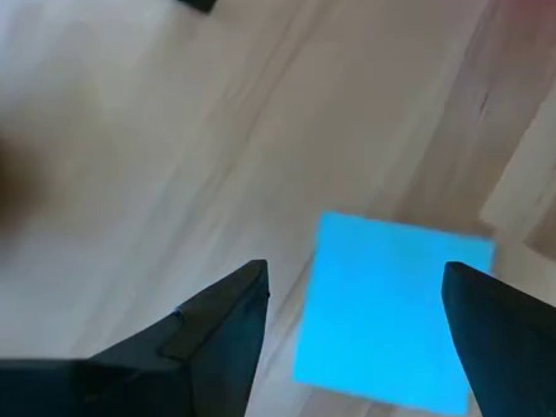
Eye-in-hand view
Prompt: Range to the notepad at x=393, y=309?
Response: 6.4 in

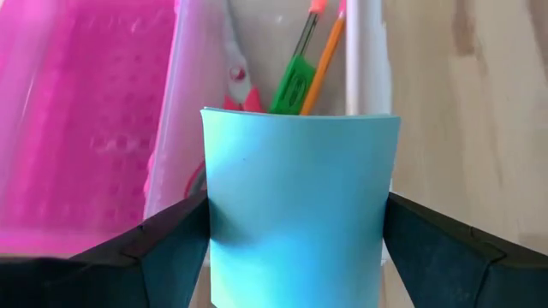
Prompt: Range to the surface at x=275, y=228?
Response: 3.3 in

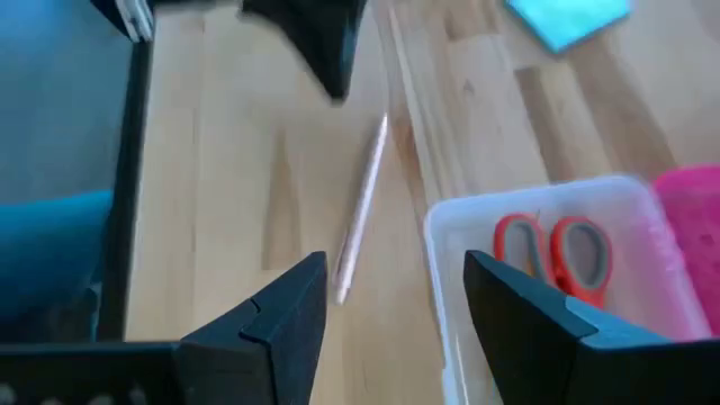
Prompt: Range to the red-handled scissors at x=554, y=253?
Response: 8.9 in

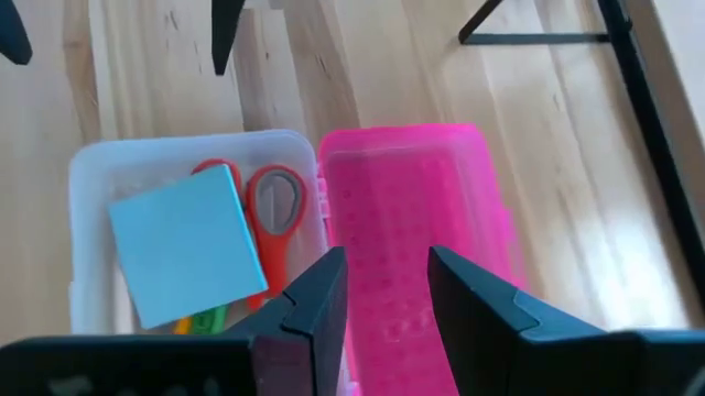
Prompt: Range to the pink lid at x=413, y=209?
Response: 11.1 in

